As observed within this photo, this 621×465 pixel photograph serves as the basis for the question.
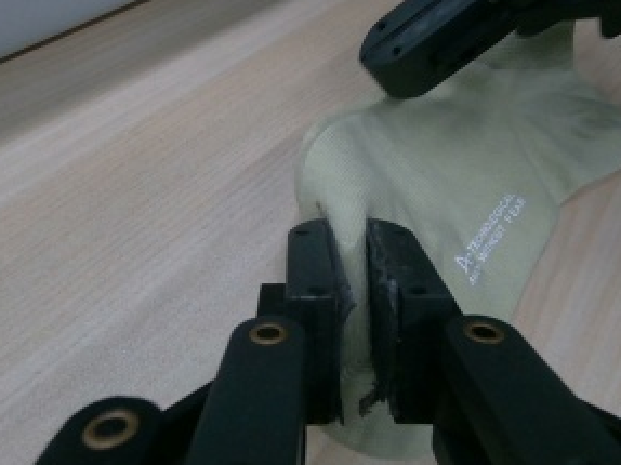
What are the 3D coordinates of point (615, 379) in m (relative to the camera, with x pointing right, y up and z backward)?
(0.095, -0.046, -0.147)

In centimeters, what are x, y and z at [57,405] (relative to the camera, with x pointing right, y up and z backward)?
(-6.4, -4.4, -11.8)

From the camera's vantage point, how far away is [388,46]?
143mm

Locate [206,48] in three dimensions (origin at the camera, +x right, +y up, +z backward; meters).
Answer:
(-0.041, 0.073, -0.185)

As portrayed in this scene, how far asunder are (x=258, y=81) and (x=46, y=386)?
0.125 meters

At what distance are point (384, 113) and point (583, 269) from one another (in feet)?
0.296

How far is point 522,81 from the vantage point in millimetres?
197

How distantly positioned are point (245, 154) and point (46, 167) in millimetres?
64

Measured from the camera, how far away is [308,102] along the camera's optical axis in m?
0.181

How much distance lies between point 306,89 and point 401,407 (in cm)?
13.7

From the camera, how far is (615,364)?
14.9 centimetres

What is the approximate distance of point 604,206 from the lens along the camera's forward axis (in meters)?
0.180

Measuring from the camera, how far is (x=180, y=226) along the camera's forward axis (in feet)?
0.483

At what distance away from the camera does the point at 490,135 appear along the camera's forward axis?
18.1 cm

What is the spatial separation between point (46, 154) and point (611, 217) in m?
0.203

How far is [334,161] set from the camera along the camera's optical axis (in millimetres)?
149

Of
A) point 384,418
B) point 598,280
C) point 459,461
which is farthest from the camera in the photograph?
point 598,280

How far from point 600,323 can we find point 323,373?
0.122 metres

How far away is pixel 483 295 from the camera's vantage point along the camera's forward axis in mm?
141

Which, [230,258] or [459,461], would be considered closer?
[459,461]

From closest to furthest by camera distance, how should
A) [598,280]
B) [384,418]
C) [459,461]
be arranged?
[459,461]
[384,418]
[598,280]

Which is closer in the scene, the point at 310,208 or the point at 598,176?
the point at 310,208

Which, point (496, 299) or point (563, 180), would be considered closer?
point (496, 299)
